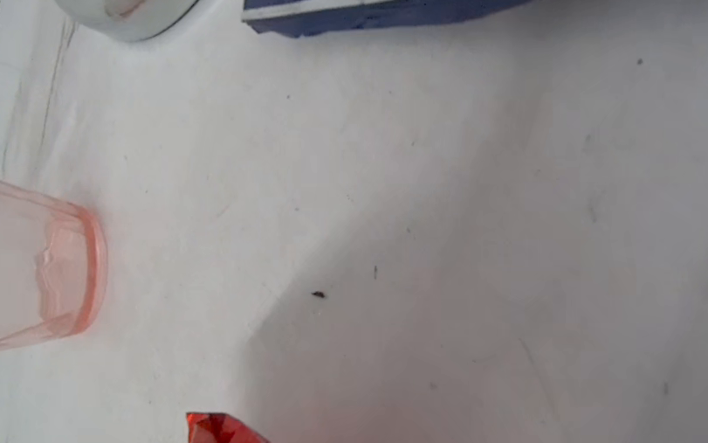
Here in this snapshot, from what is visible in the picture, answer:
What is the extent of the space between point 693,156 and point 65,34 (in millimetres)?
290

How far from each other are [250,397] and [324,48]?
0.105m

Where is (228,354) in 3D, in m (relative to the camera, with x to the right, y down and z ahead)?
(-0.043, 0.043, 0.198)

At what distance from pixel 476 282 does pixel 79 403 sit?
0.208 m

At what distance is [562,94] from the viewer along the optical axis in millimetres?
132

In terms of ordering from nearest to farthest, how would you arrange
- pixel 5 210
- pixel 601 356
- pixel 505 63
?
pixel 601 356 → pixel 505 63 → pixel 5 210

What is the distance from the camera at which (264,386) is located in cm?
18.5

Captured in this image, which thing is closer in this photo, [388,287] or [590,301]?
[590,301]

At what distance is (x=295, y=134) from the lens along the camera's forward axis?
187 mm

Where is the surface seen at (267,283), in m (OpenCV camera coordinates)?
(-0.028, 0.019, 0.188)

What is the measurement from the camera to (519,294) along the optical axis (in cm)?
13.2

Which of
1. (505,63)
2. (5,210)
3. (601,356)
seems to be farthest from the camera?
(5,210)

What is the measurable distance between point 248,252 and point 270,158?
0.030 meters

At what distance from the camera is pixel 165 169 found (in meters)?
0.234

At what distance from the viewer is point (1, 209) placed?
22.5 cm

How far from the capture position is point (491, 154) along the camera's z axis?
0.142m

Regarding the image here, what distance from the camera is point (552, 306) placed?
5.00 inches

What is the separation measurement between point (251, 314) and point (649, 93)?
0.129 m

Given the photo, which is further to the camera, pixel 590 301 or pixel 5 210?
pixel 5 210

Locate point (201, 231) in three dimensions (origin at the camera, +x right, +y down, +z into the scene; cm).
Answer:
(-5.5, 0.5, 21.5)

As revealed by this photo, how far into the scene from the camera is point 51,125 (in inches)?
12.06

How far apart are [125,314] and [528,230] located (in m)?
0.177

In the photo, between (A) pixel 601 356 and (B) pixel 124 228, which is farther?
(B) pixel 124 228
